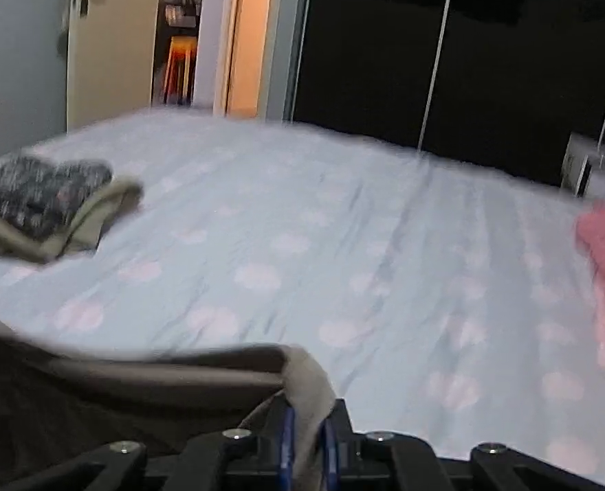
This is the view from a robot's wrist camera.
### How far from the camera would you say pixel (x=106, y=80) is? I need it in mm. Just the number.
2465

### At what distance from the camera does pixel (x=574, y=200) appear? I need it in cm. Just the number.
156.3

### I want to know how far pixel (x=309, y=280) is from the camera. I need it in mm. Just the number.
839

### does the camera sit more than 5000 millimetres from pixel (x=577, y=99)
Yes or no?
No

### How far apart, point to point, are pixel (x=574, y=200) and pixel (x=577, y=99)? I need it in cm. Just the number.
98.6

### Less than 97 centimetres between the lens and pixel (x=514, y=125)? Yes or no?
No

